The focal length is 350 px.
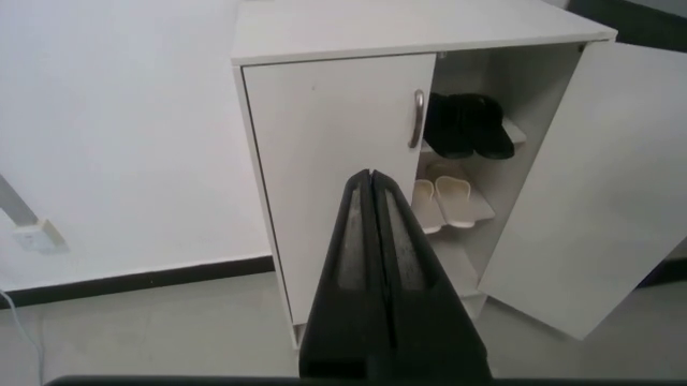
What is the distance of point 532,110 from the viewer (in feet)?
2.110

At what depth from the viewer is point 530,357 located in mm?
951

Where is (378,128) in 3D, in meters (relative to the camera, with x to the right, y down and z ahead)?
(0.051, -0.099, 0.498)

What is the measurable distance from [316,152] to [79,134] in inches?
21.84

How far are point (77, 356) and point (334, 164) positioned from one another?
92.3cm

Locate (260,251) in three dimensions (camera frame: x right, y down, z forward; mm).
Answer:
(-243, 158, 1044)

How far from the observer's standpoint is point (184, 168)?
816 mm

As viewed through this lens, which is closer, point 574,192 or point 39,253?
point 574,192

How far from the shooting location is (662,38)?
0.556 m

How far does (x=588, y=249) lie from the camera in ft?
2.203

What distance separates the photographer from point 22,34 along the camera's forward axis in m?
0.597

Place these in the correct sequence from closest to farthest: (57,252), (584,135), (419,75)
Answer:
(419,75) < (584,135) < (57,252)

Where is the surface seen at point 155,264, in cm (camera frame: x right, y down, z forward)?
(-53.4, 18.9, 100.1)

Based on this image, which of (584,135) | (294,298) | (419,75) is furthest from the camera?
(294,298)

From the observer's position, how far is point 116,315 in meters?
0.995

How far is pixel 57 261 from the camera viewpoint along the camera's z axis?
3.045ft

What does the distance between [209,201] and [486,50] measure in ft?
2.418

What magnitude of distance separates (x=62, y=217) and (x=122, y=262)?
0.196m

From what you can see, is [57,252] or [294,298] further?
[57,252]

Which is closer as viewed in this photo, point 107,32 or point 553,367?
point 107,32

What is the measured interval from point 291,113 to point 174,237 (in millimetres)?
664

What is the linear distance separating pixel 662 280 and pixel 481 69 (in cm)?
96.1

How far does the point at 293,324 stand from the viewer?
815mm
